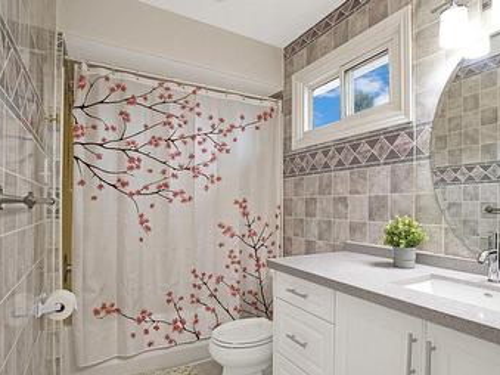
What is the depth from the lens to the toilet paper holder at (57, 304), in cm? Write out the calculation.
Edge pixels: (34, 307), (76, 307)
Physical size parallel to the image plane ≈ 17.2 cm
Size in the image = 76 - 34 = 42 px
Focal length ≈ 310 px
Distance from the camera = focal length × physical size / size in the image = 310 × 17.2 / 42 = 127.0 cm
